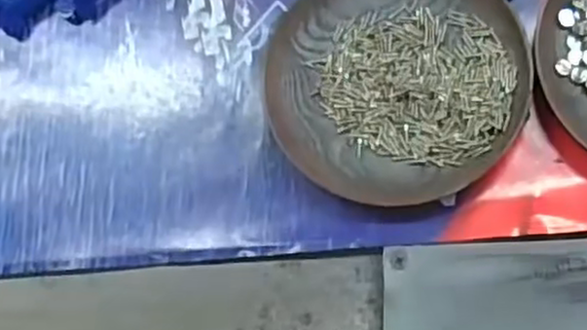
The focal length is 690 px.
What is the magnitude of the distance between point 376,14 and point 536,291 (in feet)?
0.478

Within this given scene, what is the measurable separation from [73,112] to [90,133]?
0.046 ft

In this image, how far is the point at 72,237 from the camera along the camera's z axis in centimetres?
33.7

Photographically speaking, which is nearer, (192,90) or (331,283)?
(331,283)

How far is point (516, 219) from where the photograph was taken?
0.947 feet

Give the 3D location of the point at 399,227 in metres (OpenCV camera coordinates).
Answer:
(0.046, 0.027, 0.300)

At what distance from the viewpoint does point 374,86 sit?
1.026ft

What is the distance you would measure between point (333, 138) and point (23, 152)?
145 mm

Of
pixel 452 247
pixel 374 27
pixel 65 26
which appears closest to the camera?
pixel 452 247

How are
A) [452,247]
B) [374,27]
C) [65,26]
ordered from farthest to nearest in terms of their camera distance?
[65,26]
[374,27]
[452,247]

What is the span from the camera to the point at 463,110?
0.297 metres

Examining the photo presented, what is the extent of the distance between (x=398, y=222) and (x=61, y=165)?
0.518 ft

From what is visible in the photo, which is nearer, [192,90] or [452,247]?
[452,247]

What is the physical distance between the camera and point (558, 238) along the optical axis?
28.5cm

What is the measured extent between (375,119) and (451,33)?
0.054m

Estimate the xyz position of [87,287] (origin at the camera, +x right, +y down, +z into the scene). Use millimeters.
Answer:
(-86, 52, 333)

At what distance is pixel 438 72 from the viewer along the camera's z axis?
31.0cm

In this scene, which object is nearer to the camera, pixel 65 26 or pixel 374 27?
pixel 374 27

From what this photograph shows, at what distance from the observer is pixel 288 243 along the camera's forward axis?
1.023ft

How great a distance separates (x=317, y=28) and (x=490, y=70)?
0.274 feet

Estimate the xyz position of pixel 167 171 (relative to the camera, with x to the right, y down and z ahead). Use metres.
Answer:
(-0.055, 0.002, 0.335)

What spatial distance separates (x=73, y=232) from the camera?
13.31 inches

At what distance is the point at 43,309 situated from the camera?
1.102ft
